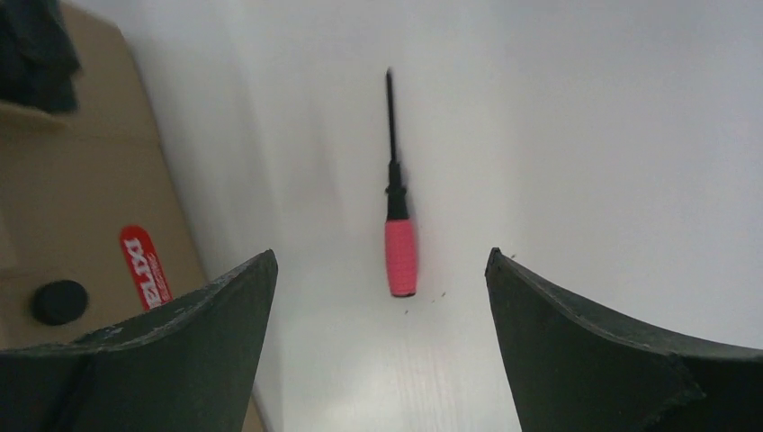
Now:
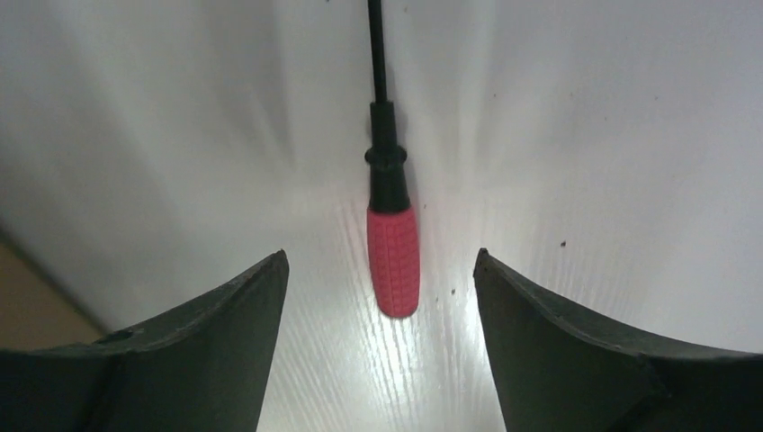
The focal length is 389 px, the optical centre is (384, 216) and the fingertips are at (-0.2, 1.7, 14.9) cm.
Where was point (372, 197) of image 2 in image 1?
[389, 212]
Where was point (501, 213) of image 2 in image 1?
[481, 231]
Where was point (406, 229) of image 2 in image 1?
[406, 231]
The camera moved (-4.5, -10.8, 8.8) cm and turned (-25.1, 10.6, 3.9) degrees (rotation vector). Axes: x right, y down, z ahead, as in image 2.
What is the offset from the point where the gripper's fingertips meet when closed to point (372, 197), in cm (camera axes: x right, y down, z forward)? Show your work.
Match in image 1: (389, 212)
Lens distortion: small
With the camera's turn undone = (389, 212) rotated by (25.1, -10.6, -3.9) degrees = (305, 29)
Shift in y = 29 - 197 = -168 px
Pixels from centre = 29 - 216 = -187 px
Depth = (focal length · move down - pixels from centre · move ahead) / shift = (389 · (-10.8) - (-187) · 8.8) / (-168) = (-4201.2 - (-1645.6)) / (-168) = -2555.6 / (-168) = 15.2 cm
Right of the camera = (x - centre x) · depth / focal length = (372 - 384) · 15.2 / 389 = -0.5 cm
Down from the camera = (y - centre y) · depth / focal length = (197 - 216) · 15.2 / 389 = -0.7 cm
From the fingertips = (right, down, depth) - fingertips = (-0.5, -0.7, 15.2) - (-0.2, 1.7, 14.9) = (-0.3, -2.4, 0.3) cm
Between the fingers? no
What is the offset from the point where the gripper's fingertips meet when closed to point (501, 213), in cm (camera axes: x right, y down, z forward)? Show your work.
Match in image 1: (481, 231)
Lens distortion: small
With the camera's turn undone = (481, 231) rotated by (25.1, -10.6, -3.9) degrees = (406, 49)
Shift in y = 49 - 213 = -164 px
Pixels from centre = 49 - 216 = -167 px
Depth = (focal length · move down - pixels from centre · move ahead) / shift = (389 · (-10.8) - (-167) · 8.8) / (-164) = (-4201.2 - (-1469.6)) / (-164) = -2731.6 / (-164) = 16.7 cm
Right of the camera = (x - centre x) · depth / focal length = (501 - 384) · 16.7 / 389 = 5.0 cm
Down from the camera = (y - centre y) · depth / focal length = (213 - 216) · 16.7 / 389 = -0.1 cm
From the fingertips = (right, down, depth) - fingertips = (5.0, -0.1, 16.7) - (-0.2, 1.7, 14.9) = (5.2, -1.8, 1.8) cm
Between the fingers? no
